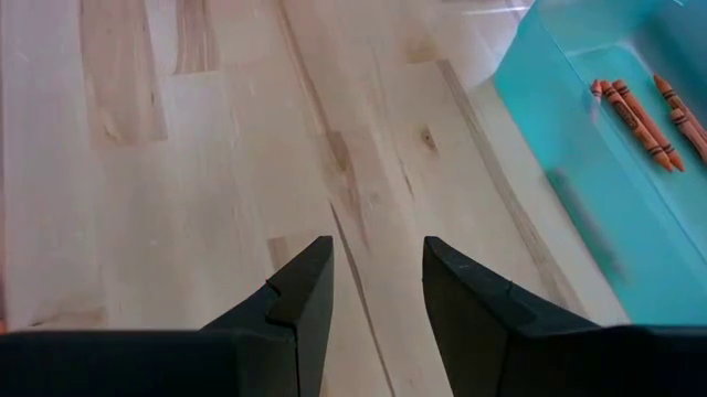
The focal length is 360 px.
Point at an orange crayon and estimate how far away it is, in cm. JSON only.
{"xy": [622, 88], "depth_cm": 30.6}
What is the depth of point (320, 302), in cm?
7.9
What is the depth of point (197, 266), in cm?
20.1
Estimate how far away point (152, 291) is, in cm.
19.2
